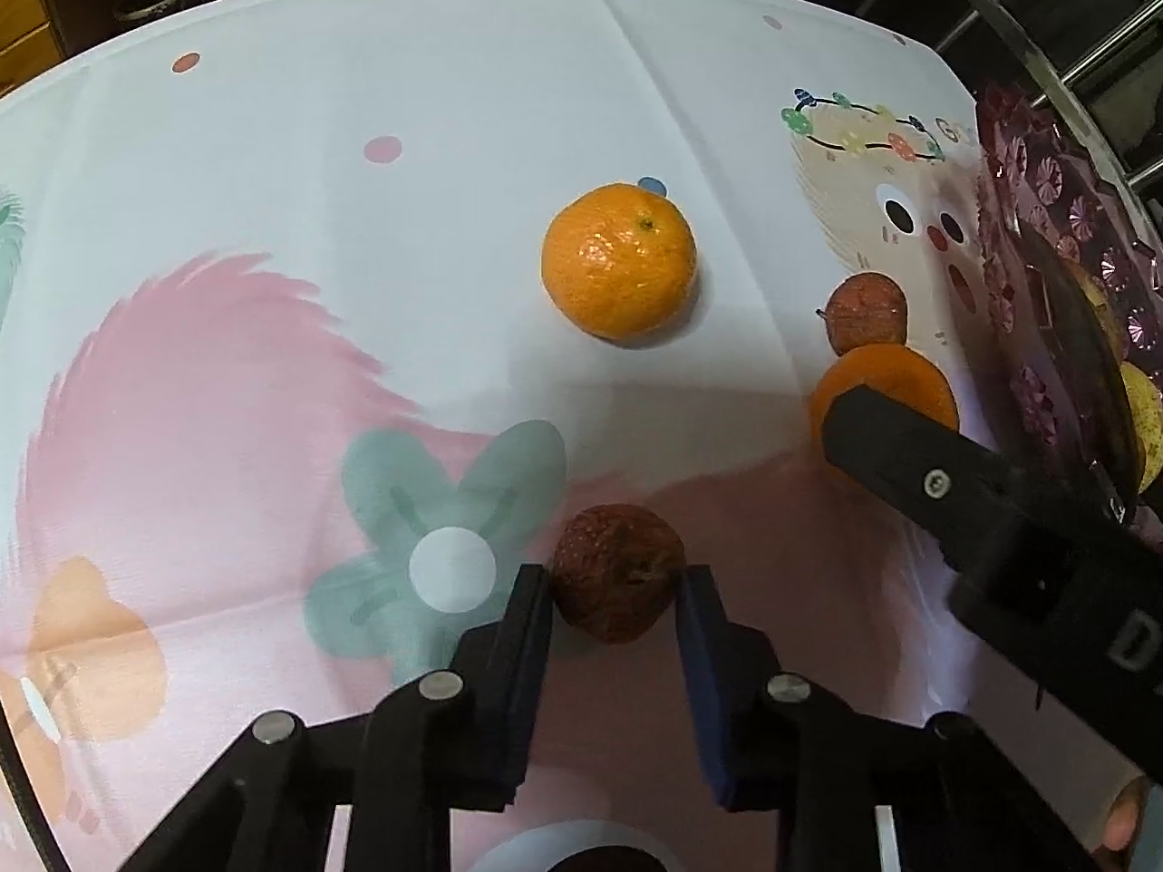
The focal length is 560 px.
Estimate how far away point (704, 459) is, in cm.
15.6
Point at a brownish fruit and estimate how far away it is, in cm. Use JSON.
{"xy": [615, 557], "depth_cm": 11.9}
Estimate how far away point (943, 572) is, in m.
0.17
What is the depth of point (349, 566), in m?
0.12
